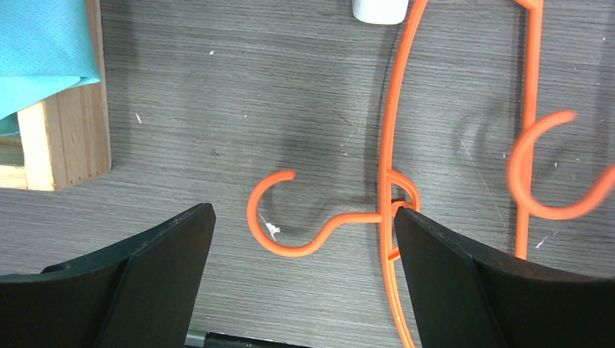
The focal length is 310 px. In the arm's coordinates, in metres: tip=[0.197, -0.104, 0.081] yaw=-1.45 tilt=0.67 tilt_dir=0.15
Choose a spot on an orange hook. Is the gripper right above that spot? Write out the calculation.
Orange hook: at (564, 213)
Going straight down, the gripper lands at: (306, 181)
Error right in the picture ≈ 0.165 m
Error up in the picture ≈ -0.015 m
Picture right, in the arm's axes = (cos(yaw), sin(yaw)) = (cos(-1.45), sin(-1.45)) = (0.121, -0.993)
Picture up, in the arm's axes = (-sin(yaw), cos(yaw)) = (0.993, 0.121)
Move = error right × picture right + error up × picture up = 0.165 × (0.121, -0.993) + (-0.015) × (0.993, 0.121) = (0.005, -0.166) m
Target = tip + move = (0.197, -0.104) + (0.005, -0.166) = (0.202, -0.270) m
Distance to move = √(0.005² + (-0.166)²) = 0.166 m
Lined up (within 0.02 m)? 0.166 ≥ 0.02, so no
